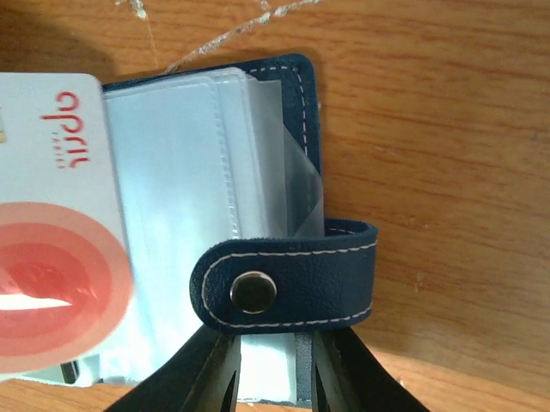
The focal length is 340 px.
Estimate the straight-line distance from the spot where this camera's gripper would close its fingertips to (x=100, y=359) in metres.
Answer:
0.063

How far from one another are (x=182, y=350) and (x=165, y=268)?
31 millimetres

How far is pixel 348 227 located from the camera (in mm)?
85

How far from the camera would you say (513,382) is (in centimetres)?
9.0

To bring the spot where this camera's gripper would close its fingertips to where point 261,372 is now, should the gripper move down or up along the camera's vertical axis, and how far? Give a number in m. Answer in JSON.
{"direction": "down", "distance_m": 0.018}

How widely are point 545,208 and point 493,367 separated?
1.80 inches

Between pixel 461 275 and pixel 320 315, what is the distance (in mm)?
41

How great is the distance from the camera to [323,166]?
3.42 inches

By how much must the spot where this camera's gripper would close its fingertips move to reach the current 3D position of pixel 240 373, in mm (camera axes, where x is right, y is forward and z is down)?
(-12, 6, 19)

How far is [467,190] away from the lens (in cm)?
8.0

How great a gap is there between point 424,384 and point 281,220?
0.065m

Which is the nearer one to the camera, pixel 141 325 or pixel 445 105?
pixel 445 105

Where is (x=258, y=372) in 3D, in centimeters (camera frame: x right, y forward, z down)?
(-0.5, 10.1, 5.1)

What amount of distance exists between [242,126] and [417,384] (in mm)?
88

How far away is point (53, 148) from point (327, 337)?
0.082 metres

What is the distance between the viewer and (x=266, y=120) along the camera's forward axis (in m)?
0.080

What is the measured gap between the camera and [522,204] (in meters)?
0.078

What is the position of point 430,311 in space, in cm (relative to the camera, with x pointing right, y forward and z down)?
(4.2, 9.0, 2.9)

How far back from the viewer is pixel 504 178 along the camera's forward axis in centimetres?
7.7

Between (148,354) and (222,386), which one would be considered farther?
(148,354)

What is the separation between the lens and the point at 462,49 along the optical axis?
2.86 inches

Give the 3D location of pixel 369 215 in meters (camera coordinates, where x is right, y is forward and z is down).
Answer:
(0.025, 0.087, 0.003)

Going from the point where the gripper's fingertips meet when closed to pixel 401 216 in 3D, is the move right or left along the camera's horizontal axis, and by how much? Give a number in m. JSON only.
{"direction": "right", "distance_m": 0.031}

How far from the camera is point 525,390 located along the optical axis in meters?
0.090
